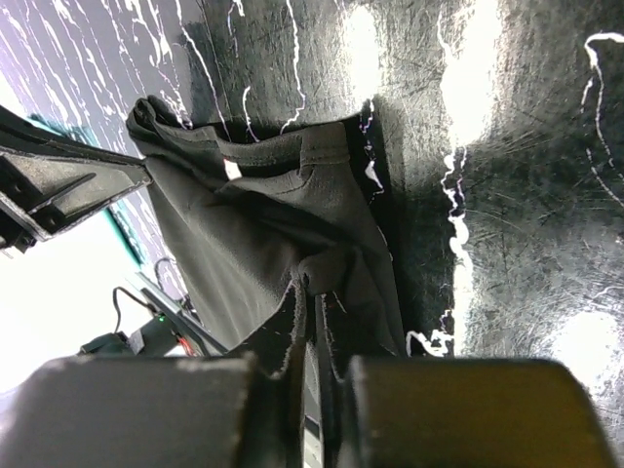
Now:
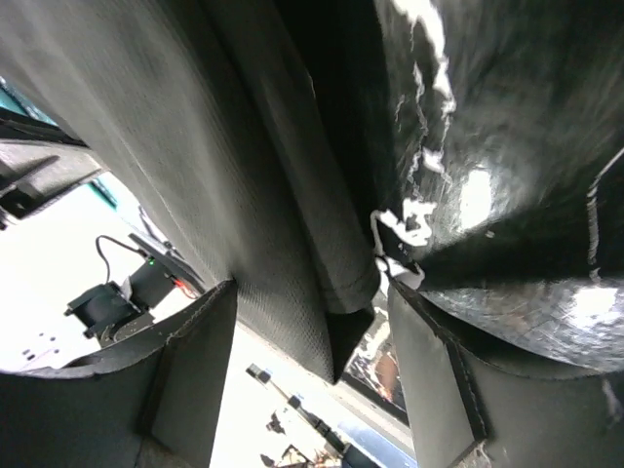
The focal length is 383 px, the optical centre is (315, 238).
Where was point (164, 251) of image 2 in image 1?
[176, 309]
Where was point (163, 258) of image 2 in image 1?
[173, 316]
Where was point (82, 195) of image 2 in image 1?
[111, 249]
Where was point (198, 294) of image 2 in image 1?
[199, 355]
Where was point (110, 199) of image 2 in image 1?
[138, 257]
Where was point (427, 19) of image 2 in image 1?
[465, 259]
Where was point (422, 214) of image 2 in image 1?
[444, 339]
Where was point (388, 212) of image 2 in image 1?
[421, 333]
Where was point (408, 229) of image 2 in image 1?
[432, 345]
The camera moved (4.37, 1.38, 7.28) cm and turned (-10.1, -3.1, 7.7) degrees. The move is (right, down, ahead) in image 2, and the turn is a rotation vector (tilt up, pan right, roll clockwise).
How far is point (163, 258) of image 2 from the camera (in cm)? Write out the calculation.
Match in image 1: (173, 316)
Lens distortion: small
Without the rotation = (173, 316) rotated by (10.1, 3.1, -7.7) degrees = (206, 263)
Parallax in x = 206 - 163 = 43 px
Pixels from centre = 206 - 315 = -109 px
Depth = (focal length * move right - pixels from centre * move ahead) / parallax = (383 * 4.37 - (-109) * 7.28) / 43 = (1673.71 - (-793.52)) / 43 = 2467.23 / 43 = 57.4 cm
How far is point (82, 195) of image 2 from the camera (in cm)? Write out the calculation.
Match in image 1: (111, 249)
Lens distortion: small
Without the rotation = (111, 249) rotated by (10.1, 3.1, -7.7) degrees = (135, 207)
Parallax in x = 135 - 82 = 53 px
Pixels from centre = 135 - 315 = -180 px
Depth = (focal length * move right - pixels from centre * move ahead) / parallax = (383 * 4.37 - (-180) * 7.28) / 53 = (1673.71 - (-1310.4)) / 53 = 2984.11 / 53 = 56.3 cm
